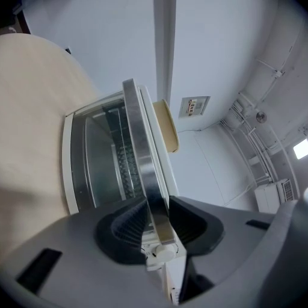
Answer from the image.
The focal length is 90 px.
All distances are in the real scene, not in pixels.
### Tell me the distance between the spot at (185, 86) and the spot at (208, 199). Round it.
1.9 metres.

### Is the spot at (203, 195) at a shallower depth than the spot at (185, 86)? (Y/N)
N.

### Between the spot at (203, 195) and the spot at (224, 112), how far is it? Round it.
1.9 metres.

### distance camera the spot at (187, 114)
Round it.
1.5 metres.

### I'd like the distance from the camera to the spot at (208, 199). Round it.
1.5 metres.

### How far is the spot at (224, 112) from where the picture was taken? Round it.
1.7 metres.

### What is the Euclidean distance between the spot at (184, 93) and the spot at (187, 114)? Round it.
0.5 metres.

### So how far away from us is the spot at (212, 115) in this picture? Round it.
1.7 metres.

